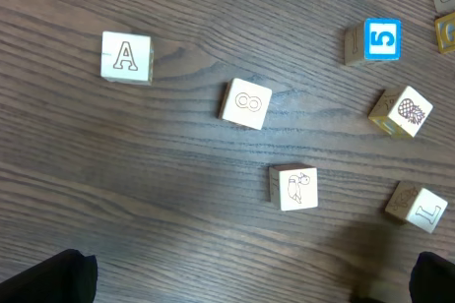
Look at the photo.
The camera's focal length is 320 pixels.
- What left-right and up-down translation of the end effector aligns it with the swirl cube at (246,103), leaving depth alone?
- Right by 0.3 cm / up by 0.6 cm
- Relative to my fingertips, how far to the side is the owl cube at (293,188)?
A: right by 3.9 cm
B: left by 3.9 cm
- A: right by 3.9 cm
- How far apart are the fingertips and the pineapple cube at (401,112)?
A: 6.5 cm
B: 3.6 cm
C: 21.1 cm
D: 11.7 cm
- C: 21.1 cm
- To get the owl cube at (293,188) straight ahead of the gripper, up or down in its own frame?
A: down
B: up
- A: down
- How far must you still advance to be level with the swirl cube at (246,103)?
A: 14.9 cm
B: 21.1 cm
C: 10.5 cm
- A: 14.9 cm
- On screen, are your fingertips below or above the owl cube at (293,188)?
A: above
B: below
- B: below
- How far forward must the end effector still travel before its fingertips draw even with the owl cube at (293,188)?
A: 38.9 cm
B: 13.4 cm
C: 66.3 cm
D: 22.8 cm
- B: 13.4 cm
